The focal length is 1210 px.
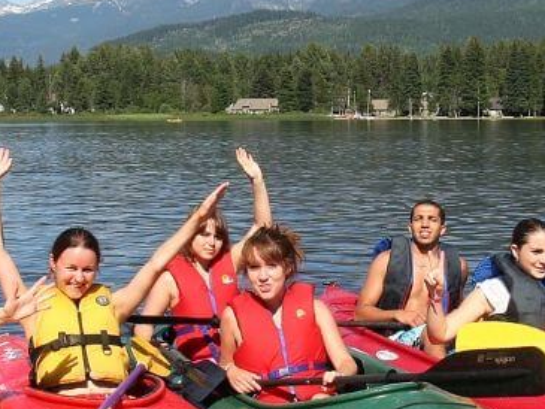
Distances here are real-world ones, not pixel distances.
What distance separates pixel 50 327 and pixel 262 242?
1.57 m

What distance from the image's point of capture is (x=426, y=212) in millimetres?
11093

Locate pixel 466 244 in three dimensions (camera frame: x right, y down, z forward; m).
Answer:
(3.97, 0.81, 24.49)

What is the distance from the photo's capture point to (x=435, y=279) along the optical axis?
11.5 metres

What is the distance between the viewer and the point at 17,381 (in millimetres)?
10101

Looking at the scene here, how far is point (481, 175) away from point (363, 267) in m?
23.7

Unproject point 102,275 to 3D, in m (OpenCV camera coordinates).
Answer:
(-2.81, 1.20, 20.92)

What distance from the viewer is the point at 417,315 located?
1153cm

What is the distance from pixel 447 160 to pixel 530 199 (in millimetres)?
20274

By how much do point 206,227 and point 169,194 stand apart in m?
26.5

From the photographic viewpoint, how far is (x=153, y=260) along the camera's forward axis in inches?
390

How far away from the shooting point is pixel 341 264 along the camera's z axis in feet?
71.4

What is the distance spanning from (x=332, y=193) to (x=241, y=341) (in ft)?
91.3

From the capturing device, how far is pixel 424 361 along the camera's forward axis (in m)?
10.3

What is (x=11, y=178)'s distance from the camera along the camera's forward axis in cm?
4548

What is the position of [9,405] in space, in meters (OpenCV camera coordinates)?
(-1.97, 1.53, 9.53)

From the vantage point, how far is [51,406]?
8.75 m
